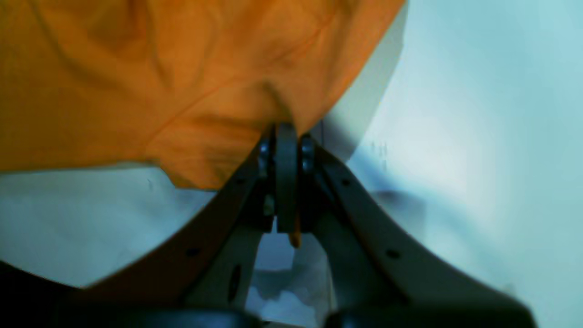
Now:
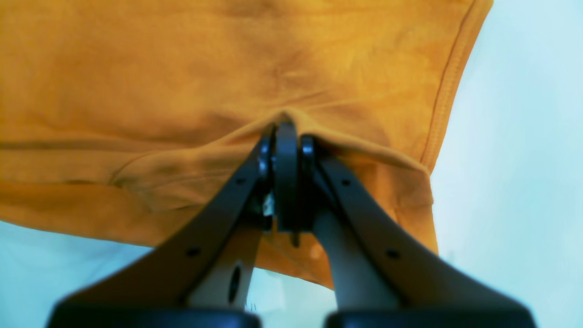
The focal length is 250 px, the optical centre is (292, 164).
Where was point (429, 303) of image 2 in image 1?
on the gripper
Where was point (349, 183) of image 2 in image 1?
on the gripper
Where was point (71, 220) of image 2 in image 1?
[169, 21]
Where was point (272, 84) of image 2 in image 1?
out of view
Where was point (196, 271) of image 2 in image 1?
on the gripper
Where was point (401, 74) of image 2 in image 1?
out of view
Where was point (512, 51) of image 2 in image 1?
out of view
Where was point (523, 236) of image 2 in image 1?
out of view
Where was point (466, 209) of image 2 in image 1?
out of view
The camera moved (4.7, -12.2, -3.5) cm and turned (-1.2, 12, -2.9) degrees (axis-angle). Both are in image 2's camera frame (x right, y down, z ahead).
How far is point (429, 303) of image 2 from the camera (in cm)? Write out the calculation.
Same point in image 1: it moves with the camera, so can't triangulate
Estimated depth ≈ 4.5 cm
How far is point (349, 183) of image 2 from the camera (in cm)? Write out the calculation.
Same point in image 1: it moves with the camera, so can't triangulate
Estimated depth ≈ 8.5 cm
